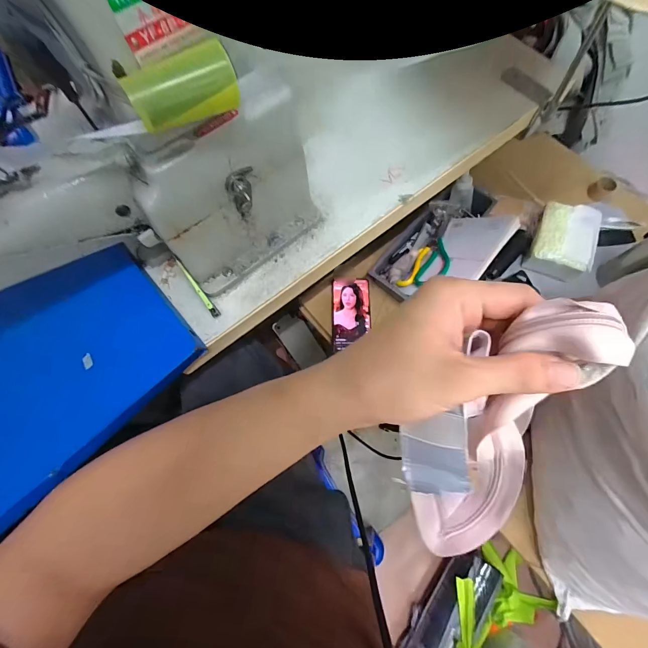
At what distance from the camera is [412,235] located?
676mm

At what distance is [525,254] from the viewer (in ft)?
2.23

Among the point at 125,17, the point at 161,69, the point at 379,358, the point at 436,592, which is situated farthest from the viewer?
the point at 436,592

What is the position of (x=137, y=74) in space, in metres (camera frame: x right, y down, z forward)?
(-0.131, -0.175, 0.233)

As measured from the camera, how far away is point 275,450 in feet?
0.71

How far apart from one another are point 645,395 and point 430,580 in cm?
92.1

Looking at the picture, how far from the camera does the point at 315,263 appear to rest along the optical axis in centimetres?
43.9

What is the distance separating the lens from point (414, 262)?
655 millimetres

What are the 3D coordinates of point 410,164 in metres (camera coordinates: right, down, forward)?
(0.124, -0.230, 0.478)

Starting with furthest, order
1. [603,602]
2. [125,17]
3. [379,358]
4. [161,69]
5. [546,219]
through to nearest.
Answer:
[546,219] → [603,602] → [161,69] → [125,17] → [379,358]

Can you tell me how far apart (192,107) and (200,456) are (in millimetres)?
243

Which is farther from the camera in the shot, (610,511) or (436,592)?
(436,592)

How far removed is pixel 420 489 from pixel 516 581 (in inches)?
40.37

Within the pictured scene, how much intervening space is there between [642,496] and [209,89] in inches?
22.05

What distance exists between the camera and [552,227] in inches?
25.58

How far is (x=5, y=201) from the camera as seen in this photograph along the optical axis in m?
0.27

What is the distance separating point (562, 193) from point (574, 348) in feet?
2.53

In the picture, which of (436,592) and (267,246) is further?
(436,592)

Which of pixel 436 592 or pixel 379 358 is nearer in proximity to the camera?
pixel 379 358

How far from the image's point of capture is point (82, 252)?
331mm

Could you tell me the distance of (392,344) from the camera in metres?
0.18

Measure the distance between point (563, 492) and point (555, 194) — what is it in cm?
61.4

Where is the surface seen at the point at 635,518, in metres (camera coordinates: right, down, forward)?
(0.350, 0.218, 0.373)
